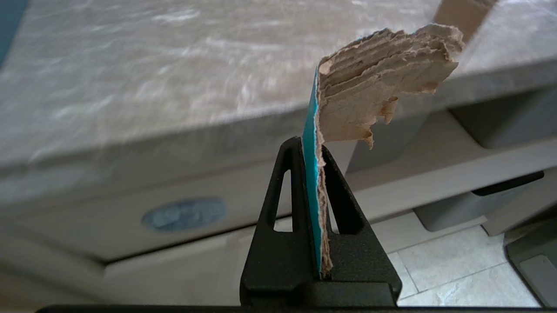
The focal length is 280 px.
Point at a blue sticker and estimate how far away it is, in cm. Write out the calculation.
Location: (188, 214)
Edge pixels: (143, 224), (225, 206)
Size in pixels = sqrt((225 - 143)^2 + (224 - 206)^2) = 84 px
Real size ≈ 10.6 cm
Depth = focal length * real size / size in pixels = 280 * 10.6 / 84 = 35.3 cm
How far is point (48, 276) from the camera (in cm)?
38.3
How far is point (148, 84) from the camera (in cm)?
20.8
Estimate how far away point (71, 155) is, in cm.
17.8
